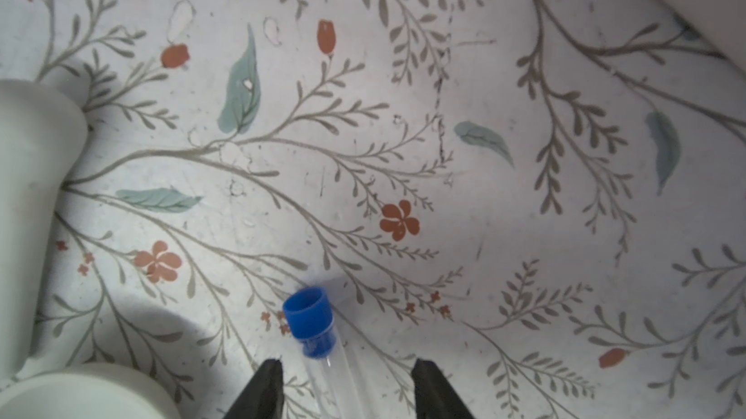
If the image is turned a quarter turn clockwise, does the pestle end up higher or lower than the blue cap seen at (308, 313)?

higher

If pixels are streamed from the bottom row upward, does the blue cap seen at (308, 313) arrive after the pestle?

no

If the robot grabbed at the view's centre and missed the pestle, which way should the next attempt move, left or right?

left

